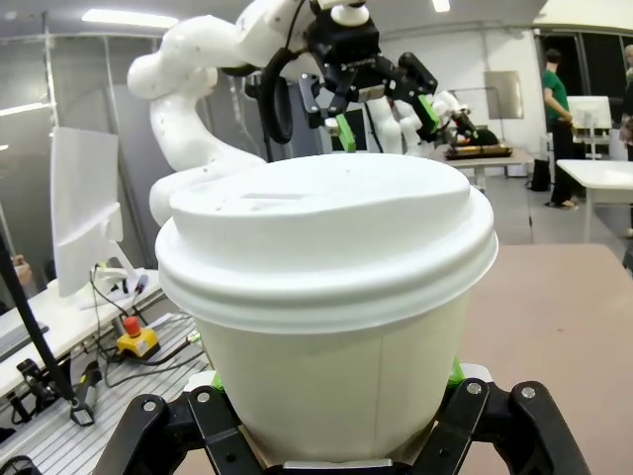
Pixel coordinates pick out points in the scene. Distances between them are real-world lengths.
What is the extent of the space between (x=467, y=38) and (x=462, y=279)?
21.498 feet

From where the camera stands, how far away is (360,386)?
0.07 meters

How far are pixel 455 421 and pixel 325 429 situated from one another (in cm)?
3.5

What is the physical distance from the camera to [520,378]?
1.127 ft

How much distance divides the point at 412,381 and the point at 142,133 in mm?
3910

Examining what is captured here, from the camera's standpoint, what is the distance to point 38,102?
2.04 metres

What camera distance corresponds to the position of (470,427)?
0.08 m

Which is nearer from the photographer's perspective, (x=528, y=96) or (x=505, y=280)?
(x=505, y=280)

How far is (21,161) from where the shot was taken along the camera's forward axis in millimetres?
1948

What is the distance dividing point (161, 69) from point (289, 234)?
779mm

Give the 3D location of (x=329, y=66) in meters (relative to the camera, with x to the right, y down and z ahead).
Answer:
(0.014, -0.193, 0.358)

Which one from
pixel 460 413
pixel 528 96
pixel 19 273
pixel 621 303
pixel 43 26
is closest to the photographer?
pixel 460 413

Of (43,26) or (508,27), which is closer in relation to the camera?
(43,26)

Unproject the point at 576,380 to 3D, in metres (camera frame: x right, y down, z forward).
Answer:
(0.289, 0.151, 0.306)

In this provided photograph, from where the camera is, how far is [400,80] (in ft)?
1.17

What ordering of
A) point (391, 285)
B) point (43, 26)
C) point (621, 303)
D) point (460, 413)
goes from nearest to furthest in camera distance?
1. point (391, 285)
2. point (460, 413)
3. point (621, 303)
4. point (43, 26)

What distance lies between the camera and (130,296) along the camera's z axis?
885 millimetres

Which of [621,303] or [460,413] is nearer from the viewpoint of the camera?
[460,413]

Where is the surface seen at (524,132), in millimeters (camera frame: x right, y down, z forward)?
(3486, -1891, 5147)

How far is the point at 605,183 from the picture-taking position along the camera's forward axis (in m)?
1.03

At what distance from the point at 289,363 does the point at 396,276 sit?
2.8 cm

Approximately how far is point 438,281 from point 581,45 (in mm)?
6784

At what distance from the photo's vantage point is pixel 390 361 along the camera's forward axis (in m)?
0.07
